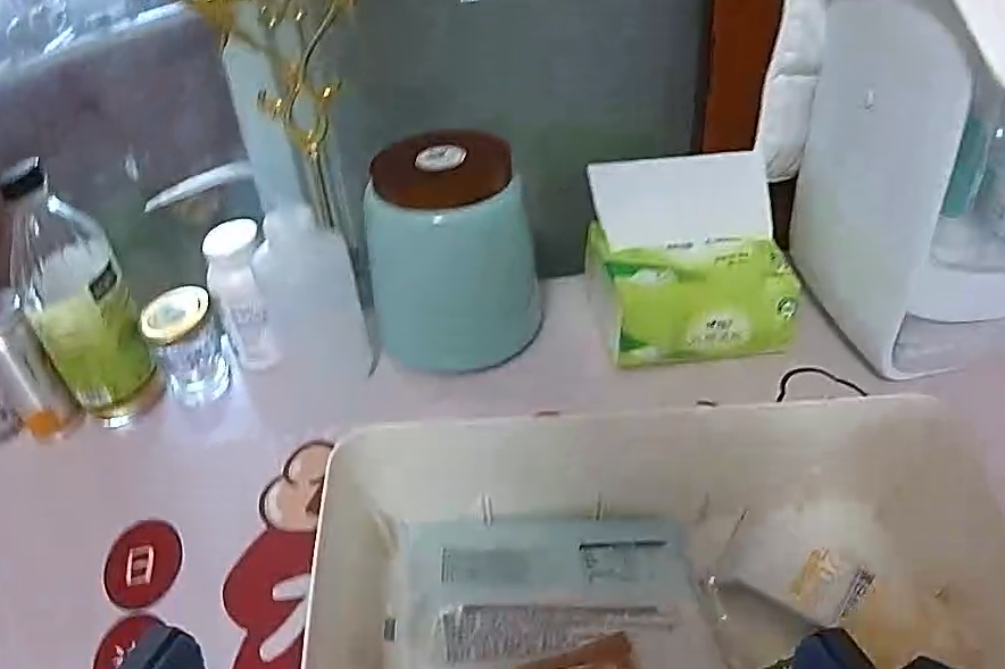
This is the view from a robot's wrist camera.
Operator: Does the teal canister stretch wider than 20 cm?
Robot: no
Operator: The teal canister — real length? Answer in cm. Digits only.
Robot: 15.6
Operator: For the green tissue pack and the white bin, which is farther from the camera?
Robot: green tissue pack
